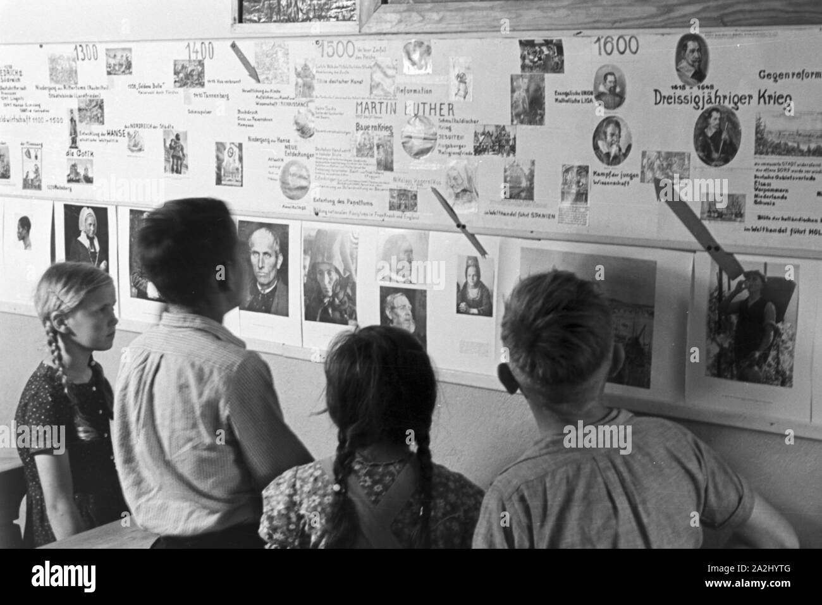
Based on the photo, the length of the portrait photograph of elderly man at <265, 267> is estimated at 0.19 meters.
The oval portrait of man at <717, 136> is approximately 0.11 meters in width.
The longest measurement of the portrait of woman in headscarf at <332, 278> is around 0.19 meters.
